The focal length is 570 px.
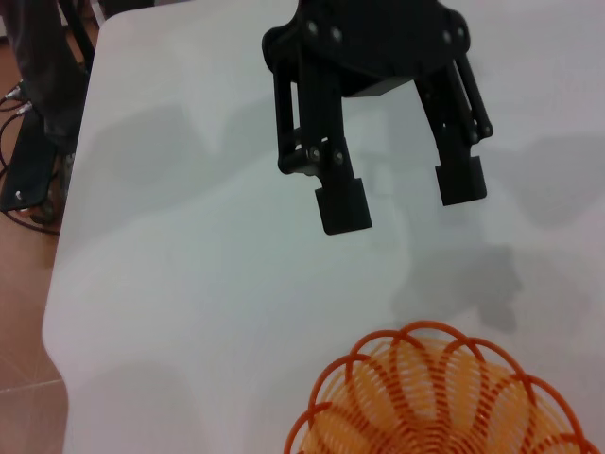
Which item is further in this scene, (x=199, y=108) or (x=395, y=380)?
(x=199, y=108)

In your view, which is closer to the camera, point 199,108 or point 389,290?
point 389,290

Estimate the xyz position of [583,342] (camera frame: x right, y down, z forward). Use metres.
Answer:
(0.159, 0.066, 0.334)

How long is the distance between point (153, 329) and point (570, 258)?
269mm

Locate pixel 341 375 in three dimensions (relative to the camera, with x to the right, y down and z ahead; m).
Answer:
(0.016, 0.071, 0.277)

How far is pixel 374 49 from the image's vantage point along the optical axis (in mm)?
212

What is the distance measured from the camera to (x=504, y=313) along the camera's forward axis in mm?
349

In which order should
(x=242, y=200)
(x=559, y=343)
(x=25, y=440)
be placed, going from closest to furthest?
(x=559, y=343), (x=242, y=200), (x=25, y=440)

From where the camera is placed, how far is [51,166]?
4.618 feet

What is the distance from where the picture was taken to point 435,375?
0.284 m

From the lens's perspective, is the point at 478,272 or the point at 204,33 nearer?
the point at 478,272

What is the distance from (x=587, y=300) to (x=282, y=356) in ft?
0.618

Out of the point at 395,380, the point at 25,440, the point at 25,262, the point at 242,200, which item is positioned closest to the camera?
the point at 395,380

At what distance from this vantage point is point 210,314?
36.2 centimetres

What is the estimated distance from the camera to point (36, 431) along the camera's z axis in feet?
3.605

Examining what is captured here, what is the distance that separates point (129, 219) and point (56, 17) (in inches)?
41.79

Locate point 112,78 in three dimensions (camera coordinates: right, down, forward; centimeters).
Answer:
(-18.2, -13.9, 53.4)

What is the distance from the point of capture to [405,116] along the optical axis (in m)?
0.471

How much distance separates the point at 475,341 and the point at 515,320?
0.083 meters

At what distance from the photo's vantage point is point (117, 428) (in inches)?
12.54

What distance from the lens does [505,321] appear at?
0.346 m

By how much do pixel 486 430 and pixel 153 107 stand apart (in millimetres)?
375

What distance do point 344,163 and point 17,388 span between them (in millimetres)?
1181
